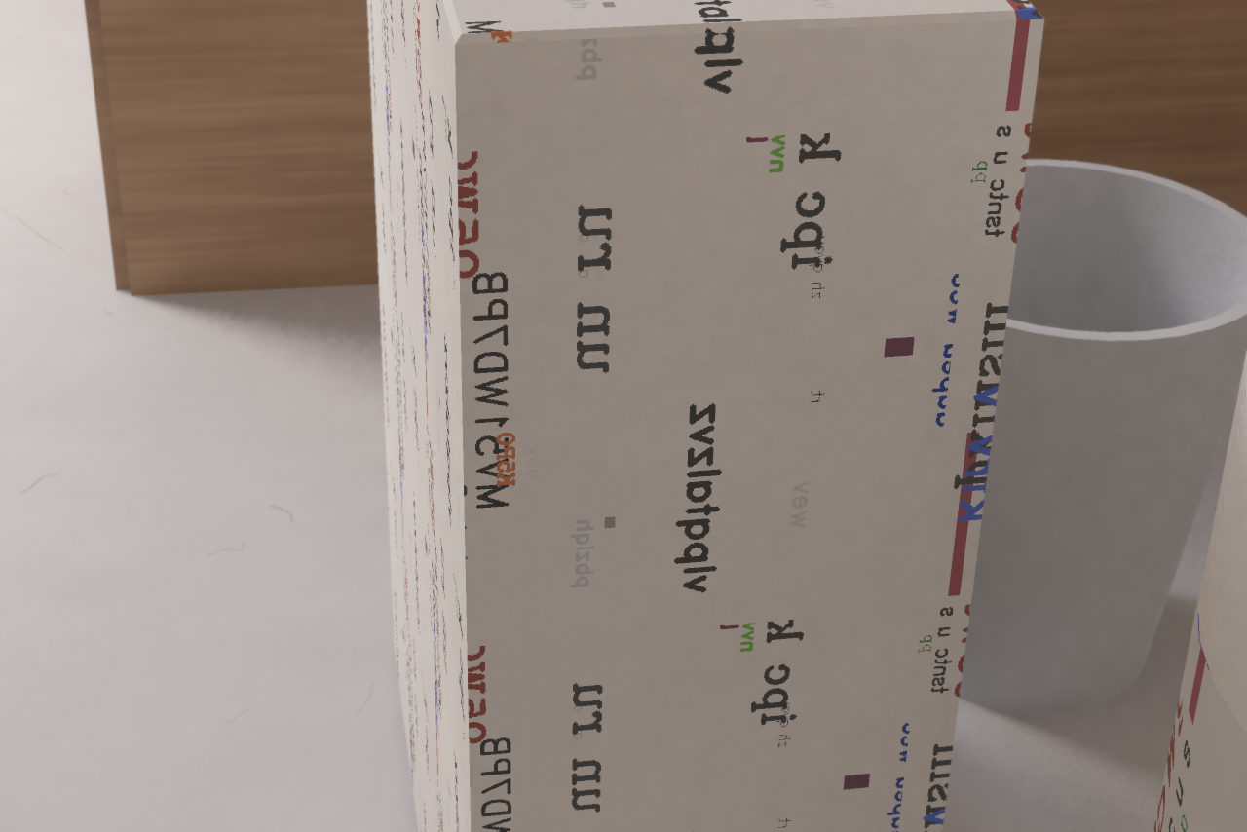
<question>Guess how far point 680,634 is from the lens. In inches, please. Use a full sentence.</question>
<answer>The distance between the lens and point 680,634 is 10.5 inches.</answer>
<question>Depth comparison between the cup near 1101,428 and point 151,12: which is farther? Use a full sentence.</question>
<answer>Ranking the cup near 1101,428 and point 151,12 by depth, the farther comes out as point 151,12.</answer>
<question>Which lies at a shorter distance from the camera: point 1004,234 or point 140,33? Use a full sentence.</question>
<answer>Depth-wise, of point 1004,234 and point 140,33, the nearer is point 1004,234.</answer>
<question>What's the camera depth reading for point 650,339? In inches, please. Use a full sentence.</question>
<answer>The depth of point 650,339 is 9.7 inches.</answer>
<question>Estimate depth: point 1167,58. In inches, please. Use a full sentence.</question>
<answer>The z-distance from the camera to point 1167,58 is 23.5 inches.</answer>
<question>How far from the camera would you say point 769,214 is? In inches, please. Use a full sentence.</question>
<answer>The depth of point 769,214 is 9.5 inches.</answer>
